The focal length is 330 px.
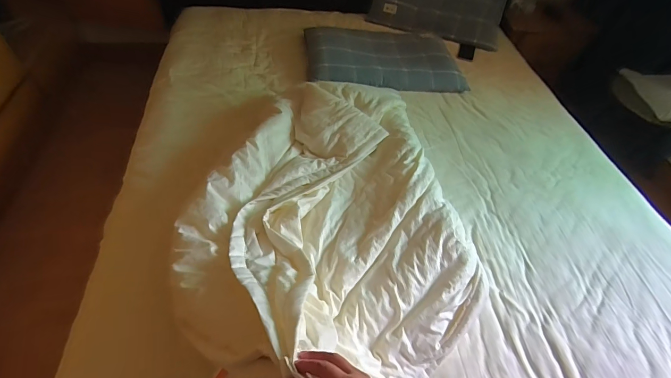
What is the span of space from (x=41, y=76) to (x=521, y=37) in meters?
2.428

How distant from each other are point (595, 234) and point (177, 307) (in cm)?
117.6

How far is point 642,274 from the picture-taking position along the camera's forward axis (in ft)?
3.085

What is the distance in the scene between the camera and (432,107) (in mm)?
1388

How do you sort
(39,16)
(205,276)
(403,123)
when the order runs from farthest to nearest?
(39,16) → (403,123) → (205,276)

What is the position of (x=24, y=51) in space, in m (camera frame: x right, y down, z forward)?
(-1.382, -0.611, 1.484)

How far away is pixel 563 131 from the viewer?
4.216 feet

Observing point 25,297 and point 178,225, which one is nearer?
point 178,225

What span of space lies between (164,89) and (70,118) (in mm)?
711

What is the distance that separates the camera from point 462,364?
777mm

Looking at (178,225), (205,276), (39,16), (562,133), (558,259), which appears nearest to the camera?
(205,276)

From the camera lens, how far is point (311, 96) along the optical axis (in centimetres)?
113.7

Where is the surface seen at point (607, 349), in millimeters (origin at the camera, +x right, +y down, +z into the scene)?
(667, 393, 817)

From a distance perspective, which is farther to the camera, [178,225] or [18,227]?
[18,227]

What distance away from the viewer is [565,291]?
0.911 metres

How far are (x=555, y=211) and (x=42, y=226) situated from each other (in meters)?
2.027

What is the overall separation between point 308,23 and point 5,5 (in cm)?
132.2

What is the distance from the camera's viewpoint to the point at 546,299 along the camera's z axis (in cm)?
89.0

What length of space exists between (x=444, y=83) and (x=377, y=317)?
1.062 metres

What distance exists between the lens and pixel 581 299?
900 mm

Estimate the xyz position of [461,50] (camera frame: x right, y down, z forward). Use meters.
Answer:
(0.625, -0.685, 1.657)

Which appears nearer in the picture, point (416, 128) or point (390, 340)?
point (390, 340)

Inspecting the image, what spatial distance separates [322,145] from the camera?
3.441 ft
